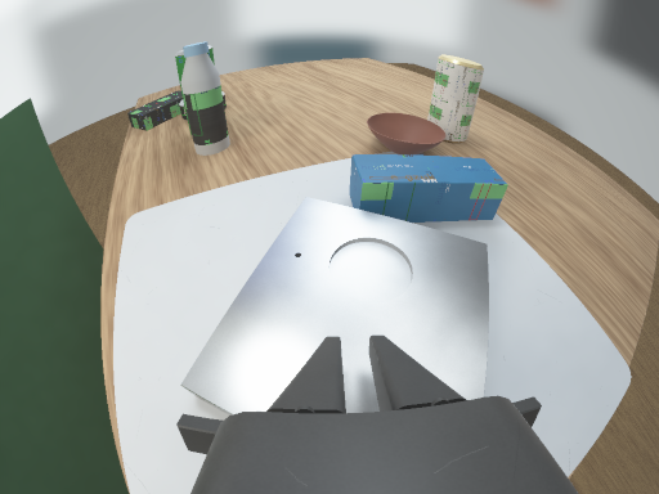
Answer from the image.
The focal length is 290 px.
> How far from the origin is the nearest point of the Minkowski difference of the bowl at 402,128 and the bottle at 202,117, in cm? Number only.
18
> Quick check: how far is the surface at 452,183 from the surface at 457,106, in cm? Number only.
19
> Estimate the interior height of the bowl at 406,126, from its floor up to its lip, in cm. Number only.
3
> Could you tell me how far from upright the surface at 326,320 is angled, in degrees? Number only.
90
